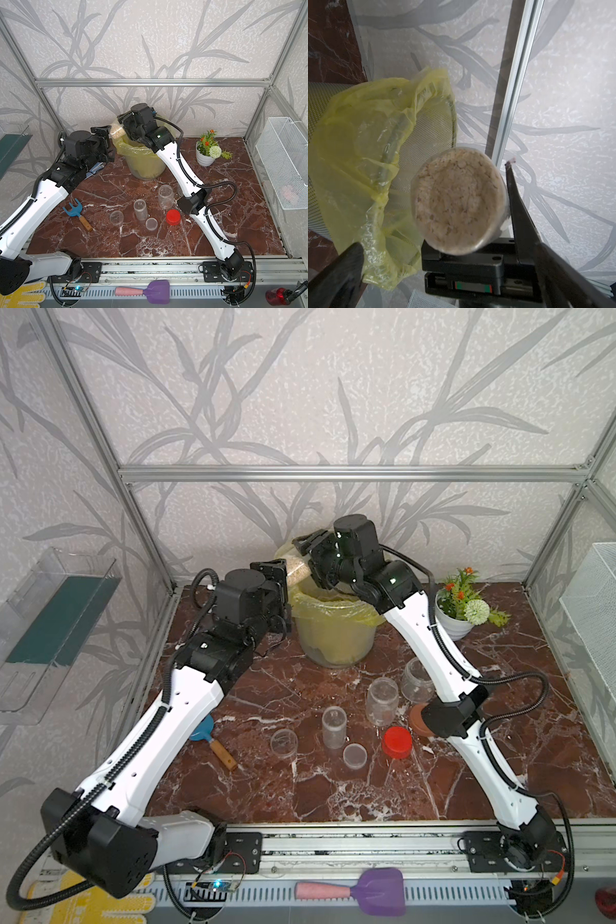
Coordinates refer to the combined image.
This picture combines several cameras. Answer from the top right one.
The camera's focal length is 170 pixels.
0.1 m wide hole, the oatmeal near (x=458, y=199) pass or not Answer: Yes.
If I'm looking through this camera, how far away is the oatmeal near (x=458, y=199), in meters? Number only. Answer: 0.107
